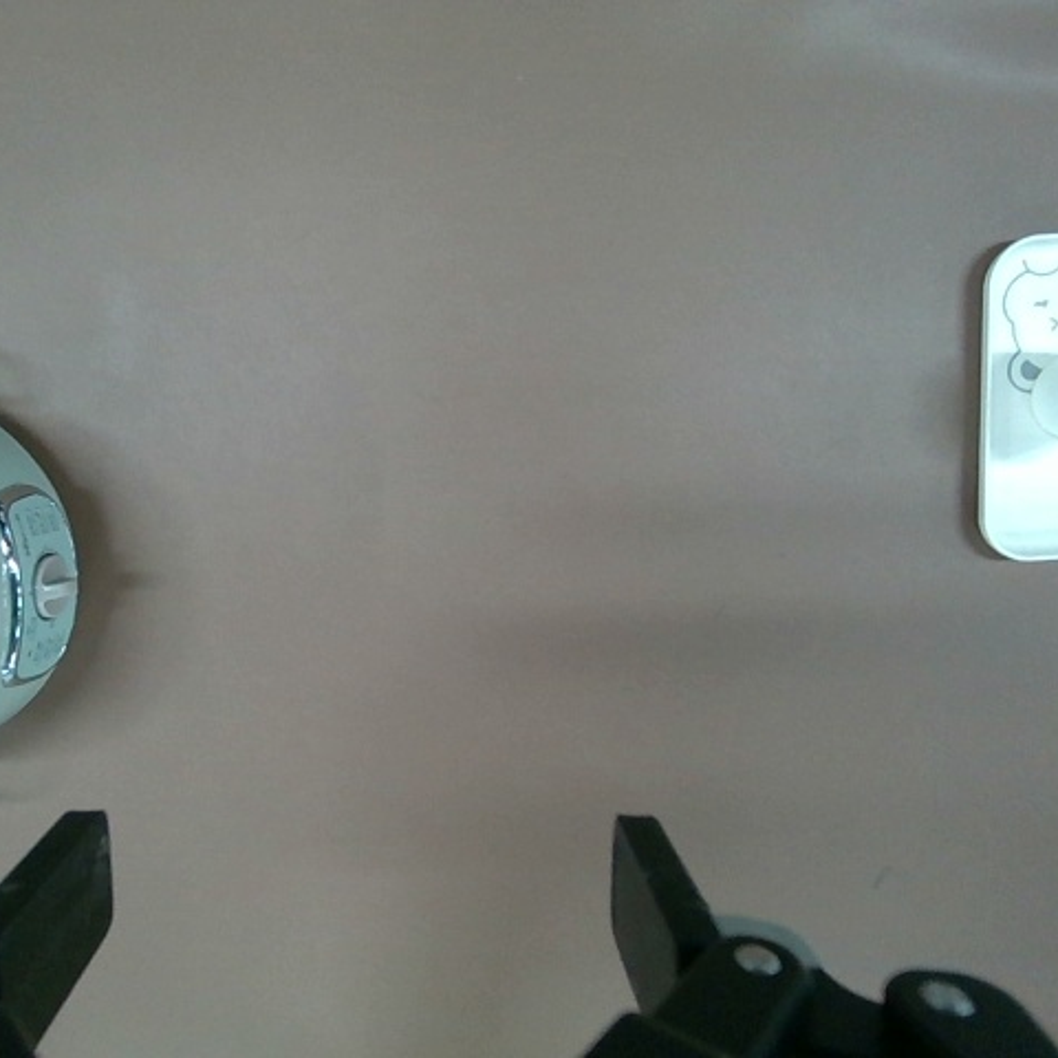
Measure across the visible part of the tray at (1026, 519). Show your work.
Actual size ≈ 22.3 cm
Edge pixels: (1044, 234), (1044, 560)
Size in pixels = 560 − 234 = 326 px
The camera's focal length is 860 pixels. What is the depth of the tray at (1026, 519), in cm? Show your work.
Distance from the camera = focal length × actual size ÷ size in pixels = 860 × 22.3 ÷ 326 = 58.8 cm
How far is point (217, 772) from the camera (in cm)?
62.0
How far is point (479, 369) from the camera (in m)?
0.587
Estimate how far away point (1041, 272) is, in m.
0.576
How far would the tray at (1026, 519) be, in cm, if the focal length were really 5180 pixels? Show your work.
Distance from the camera = focal length × actual size ÷ size in pixels = 5180 × 22.3 ÷ 326 = 354.3 cm
